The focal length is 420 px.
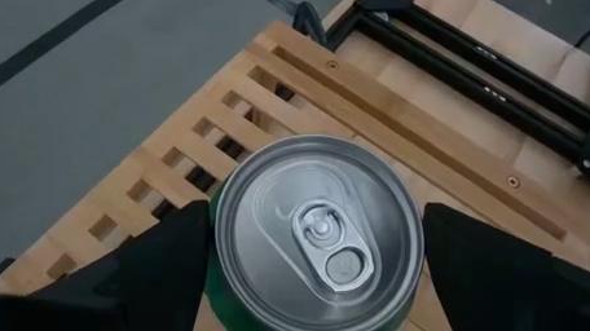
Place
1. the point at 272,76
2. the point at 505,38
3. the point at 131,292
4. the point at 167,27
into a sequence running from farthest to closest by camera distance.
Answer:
the point at 167,27 → the point at 505,38 → the point at 272,76 → the point at 131,292

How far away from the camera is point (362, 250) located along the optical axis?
0.339 ft

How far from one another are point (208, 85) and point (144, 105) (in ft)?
3.878

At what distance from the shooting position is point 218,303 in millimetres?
105

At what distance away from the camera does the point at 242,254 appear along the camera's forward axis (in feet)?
0.333

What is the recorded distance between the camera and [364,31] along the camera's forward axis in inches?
20.92

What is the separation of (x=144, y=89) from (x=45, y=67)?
34.1cm

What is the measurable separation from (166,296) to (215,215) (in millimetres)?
34

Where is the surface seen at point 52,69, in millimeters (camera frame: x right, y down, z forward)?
(-816, -324, 1378)

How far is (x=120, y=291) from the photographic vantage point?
6.1 centimetres

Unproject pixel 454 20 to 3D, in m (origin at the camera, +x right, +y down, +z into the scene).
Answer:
(0.219, -0.199, 0.569)

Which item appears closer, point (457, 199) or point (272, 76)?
point (457, 199)

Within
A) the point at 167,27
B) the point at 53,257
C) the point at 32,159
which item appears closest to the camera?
the point at 53,257

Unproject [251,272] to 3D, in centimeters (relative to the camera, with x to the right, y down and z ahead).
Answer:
(-1.0, 2.5, 10.0)

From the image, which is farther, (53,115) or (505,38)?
(53,115)

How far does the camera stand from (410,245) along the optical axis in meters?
0.106

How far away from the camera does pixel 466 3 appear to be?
23.17 inches

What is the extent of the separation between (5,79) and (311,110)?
145.1cm

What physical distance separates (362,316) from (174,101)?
4.504 feet

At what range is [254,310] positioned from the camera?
0.097m

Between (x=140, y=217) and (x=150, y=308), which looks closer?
(x=150, y=308)

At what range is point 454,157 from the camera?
10.66 inches

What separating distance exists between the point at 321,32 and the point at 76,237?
367mm
